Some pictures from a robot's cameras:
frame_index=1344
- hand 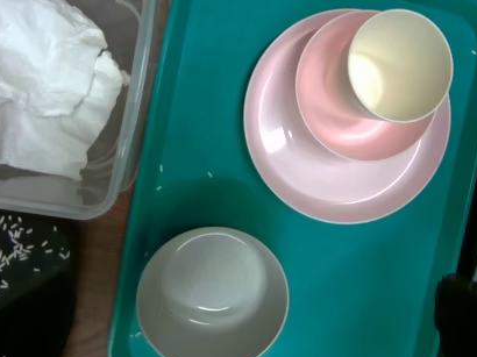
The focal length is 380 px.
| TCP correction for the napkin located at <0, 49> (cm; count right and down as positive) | -18.6, -2.1 |
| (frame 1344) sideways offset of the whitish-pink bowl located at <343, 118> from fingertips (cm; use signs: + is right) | +7.7 |
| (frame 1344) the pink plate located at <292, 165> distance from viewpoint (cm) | 34.0 |
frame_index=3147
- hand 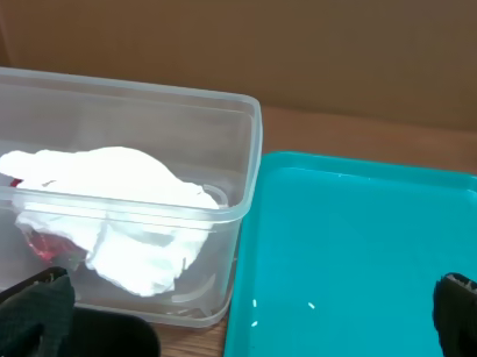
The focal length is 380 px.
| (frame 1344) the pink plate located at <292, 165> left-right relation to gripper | right |
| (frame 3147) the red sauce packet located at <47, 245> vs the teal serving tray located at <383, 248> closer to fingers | red sauce packet |
